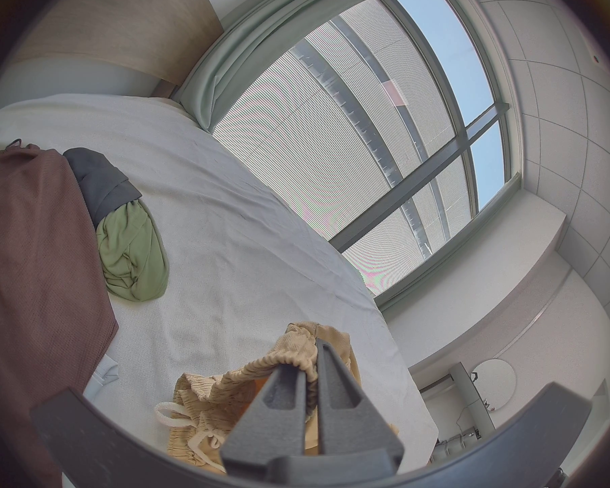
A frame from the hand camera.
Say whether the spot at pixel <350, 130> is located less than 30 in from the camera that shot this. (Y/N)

N

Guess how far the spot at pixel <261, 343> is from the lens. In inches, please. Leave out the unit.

10.8

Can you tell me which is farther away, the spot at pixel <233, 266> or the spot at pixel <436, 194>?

spot at pixel <436, 194>

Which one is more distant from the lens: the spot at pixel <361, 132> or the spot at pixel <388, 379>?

spot at pixel <361, 132>

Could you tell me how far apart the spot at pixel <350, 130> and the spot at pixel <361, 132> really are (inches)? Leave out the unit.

3.5

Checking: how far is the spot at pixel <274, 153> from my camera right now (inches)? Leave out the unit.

42.1

